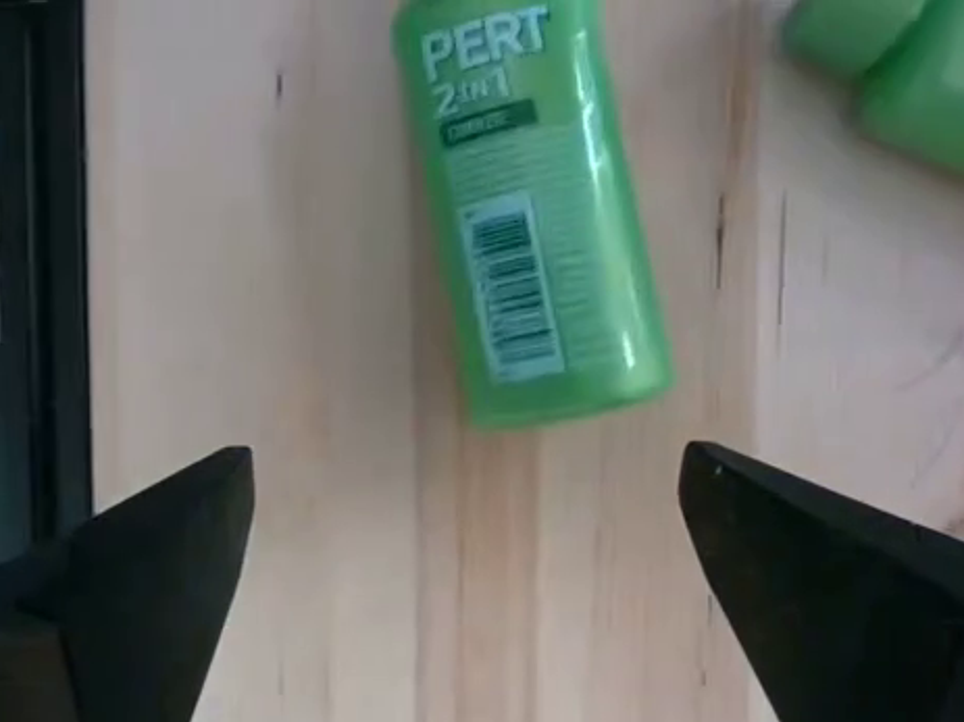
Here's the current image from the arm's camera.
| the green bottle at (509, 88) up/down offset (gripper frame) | 6.0 centimeters up. |
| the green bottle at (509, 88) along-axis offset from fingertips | 2.7 centimeters. |
